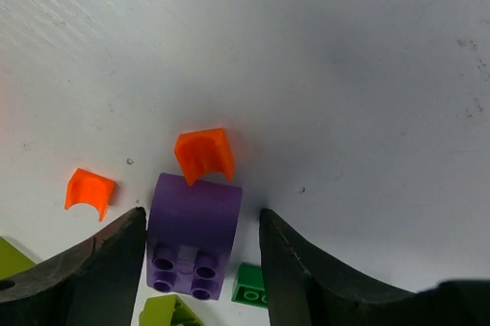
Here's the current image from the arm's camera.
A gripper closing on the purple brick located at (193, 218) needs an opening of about 3.1 cm.
